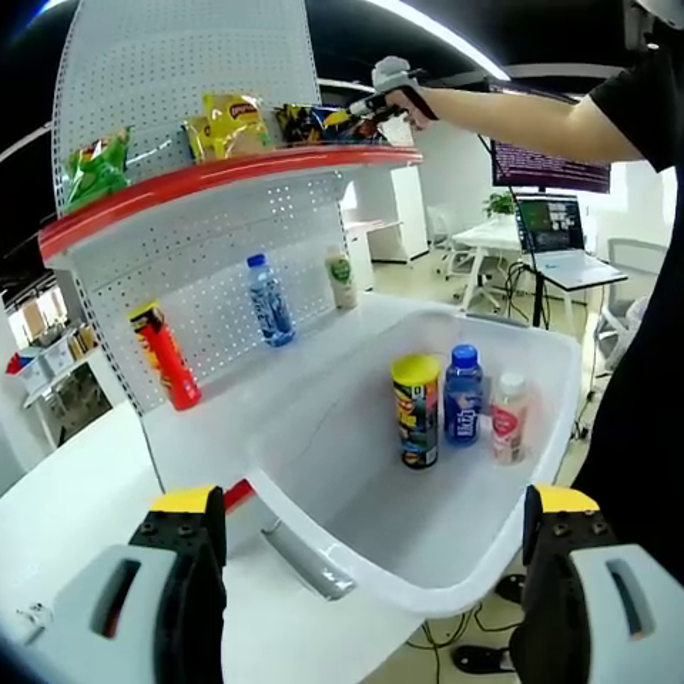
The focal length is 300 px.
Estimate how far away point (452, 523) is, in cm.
39.8
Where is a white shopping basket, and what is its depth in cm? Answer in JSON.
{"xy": [335, 428], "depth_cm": 42.4}
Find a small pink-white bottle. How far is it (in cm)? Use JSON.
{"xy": [509, 418], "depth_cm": 41.9}
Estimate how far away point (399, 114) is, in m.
0.459
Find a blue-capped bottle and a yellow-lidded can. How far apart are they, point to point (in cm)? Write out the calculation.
Blue-capped bottle: at (463, 396), depth ≈ 45.4 cm
Yellow-lidded can: at (416, 411), depth ≈ 42.8 cm
Offset in the image plane ≈ 8.0 cm
Depth offset = 45.4 - 42.8 = 2.6 cm
Distance = √(offset in the image plane² + depth offset²) = √(8.0² + 2.6²) = 8.4 cm
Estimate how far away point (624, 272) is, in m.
1.043
